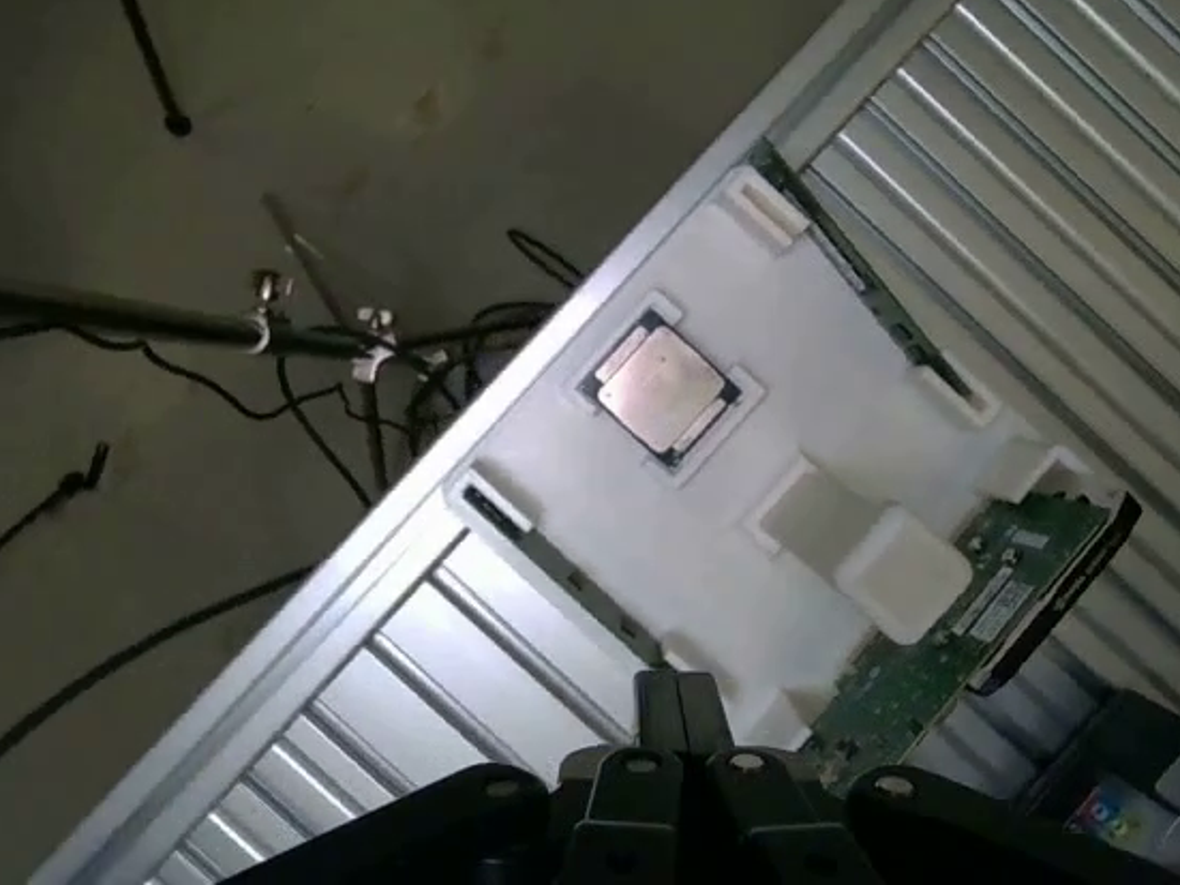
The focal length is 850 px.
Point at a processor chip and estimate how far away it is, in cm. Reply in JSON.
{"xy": [649, 382], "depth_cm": 34.8}
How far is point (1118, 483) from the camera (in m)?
0.38
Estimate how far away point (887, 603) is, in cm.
22.0
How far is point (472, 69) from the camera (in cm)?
123.5
